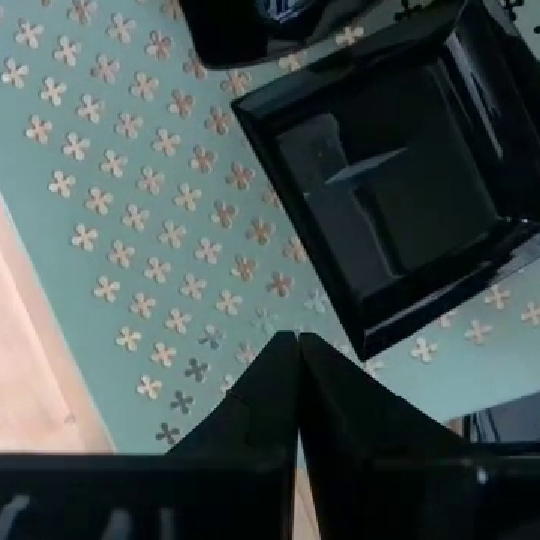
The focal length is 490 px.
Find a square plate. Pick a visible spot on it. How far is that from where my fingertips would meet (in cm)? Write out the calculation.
Where the fingertips would meet: at (305, 360), depth ~ 11.0 cm
Square plate: at (422, 179), depth ~ 12.2 cm
Ahead = object depth - fingertip depth = 12.2 - 11.0 = 1.2 cm
Right of the fingertips ~ 3.1 cm
Down from the fingertips ~ -4.3 cm
Distance = sqrt(ahead**2 + right**2 + down**2) = sqrt(1.2**2 + 3.1**2 + (-4.3)**2) = 5.4 cm
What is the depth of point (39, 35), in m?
0.13
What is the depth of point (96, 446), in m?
0.32
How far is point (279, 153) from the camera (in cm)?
12.2
